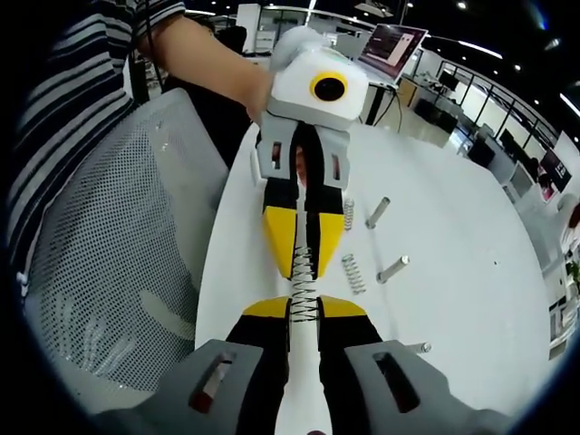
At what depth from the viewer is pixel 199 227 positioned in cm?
24.8

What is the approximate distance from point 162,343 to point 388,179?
1.519ft

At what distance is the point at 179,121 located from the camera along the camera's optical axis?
0.666ft

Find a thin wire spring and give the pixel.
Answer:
[304,283]

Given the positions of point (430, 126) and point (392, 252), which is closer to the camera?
point (392, 252)

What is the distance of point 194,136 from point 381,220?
318mm

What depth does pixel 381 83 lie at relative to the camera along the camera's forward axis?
0.44 meters

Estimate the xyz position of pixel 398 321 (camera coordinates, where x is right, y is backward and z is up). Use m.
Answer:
(0.126, -0.189, -0.133)

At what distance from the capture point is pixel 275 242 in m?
0.12

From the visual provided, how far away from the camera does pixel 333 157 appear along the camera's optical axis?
153 mm

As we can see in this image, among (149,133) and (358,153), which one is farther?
(358,153)

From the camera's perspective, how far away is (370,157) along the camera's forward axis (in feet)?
1.34

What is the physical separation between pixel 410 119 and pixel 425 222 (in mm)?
4180

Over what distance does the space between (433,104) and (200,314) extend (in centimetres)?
527.7

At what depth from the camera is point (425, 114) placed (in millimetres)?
3384

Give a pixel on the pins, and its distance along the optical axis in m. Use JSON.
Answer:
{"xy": [377, 212], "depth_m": 0.254}

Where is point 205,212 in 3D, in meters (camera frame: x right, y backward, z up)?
(-0.137, -0.262, 0.003)

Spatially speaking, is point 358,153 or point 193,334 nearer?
point 193,334

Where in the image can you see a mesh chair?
(118, 245)

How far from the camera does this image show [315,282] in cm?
21.5
